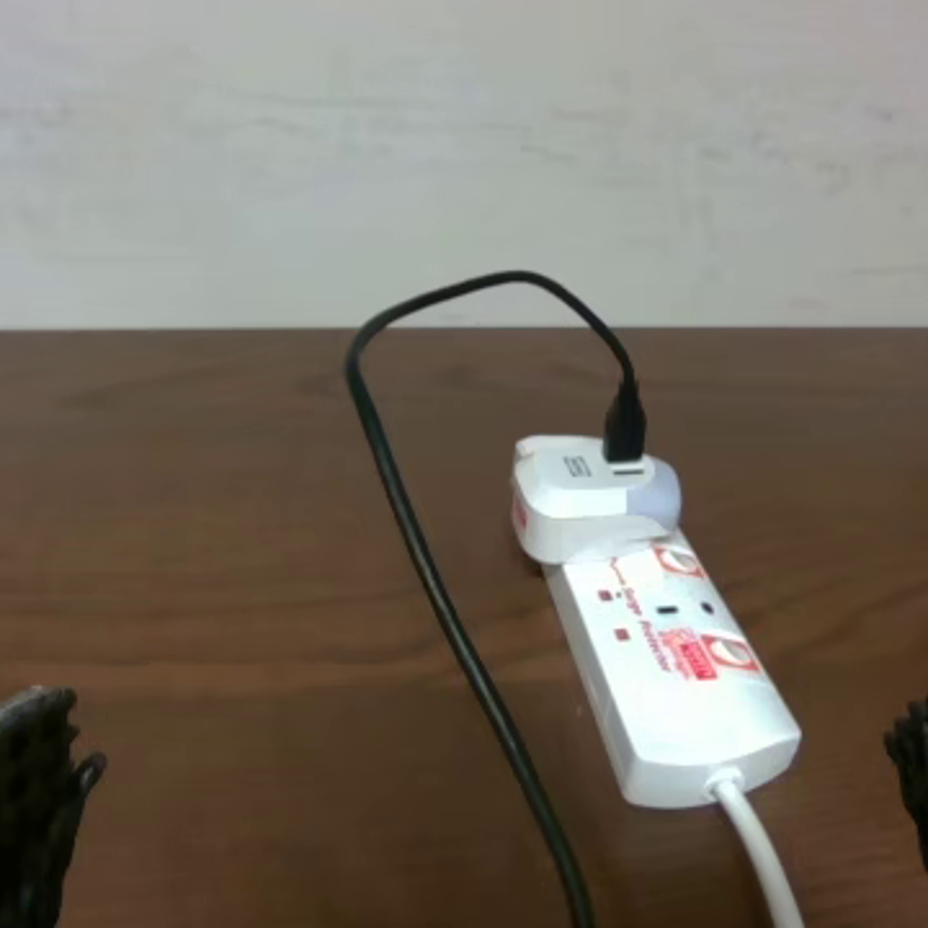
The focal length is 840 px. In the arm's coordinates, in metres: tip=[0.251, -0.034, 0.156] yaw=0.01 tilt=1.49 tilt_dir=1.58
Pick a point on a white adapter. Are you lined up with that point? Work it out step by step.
White adapter: at (578, 491)
Spot straight below the gripper: below the image
Error right in the image ≈ 0.044 m
Error up in the image ≈ 0.228 m
Image right, in the arm's axes = (cos(yaw), sin(yaw)) = (cos(0.01), sin(0.01)) = (1.000, 0.010)
Image up, in the arm's axes = (-sin(yaw), cos(yaw)) = (-0.010, 1.000)
Move = error right · image right + error up · image up = 0.044 · (1.000, 0.010) + 0.228 · (-0.010, 1.000) = (0.042, 0.228) m
New position = tip + move = (0.251, -0.034) + (0.042, 0.228) = (0.293, 0.194) m
Length of the move = √(0.042² + 0.228²) = 0.232 m
Lined up (within 0.02 m)? 0.232 ≥ 0.02, so no
